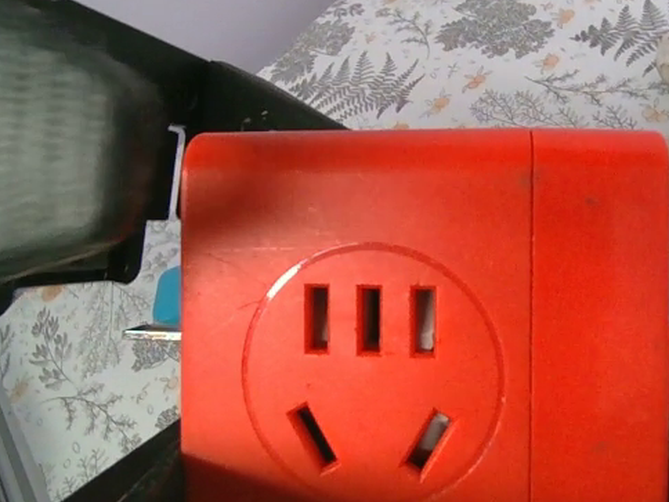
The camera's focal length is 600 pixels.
**Question:** Give me the depth of pixel (644, 260).
**Answer:** 63 millimetres.

**Question:** Work out how far pixel (25, 33) is from the camera's viewpoint.
**Answer:** 54 millimetres.

**Question:** Which one's nearer, pixel (625, 184) or pixel (21, 465)?
**Answer:** Pixel (625, 184).

**Question:** How far is pixel (625, 184) away from pixel (25, 33)?
**Answer:** 61 millimetres.

**Question:** the depth at pixel (538, 28)?
**Answer:** 481 millimetres.

